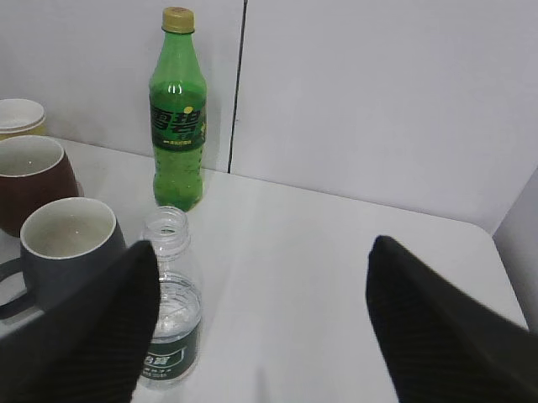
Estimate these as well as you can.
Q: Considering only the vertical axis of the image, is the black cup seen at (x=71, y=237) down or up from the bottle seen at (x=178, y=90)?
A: down
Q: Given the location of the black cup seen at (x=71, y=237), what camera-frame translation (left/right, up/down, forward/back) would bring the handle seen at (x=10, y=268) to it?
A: right: 6.2 cm, then up: 3.1 cm, then back: 0.5 cm
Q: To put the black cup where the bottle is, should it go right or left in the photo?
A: right
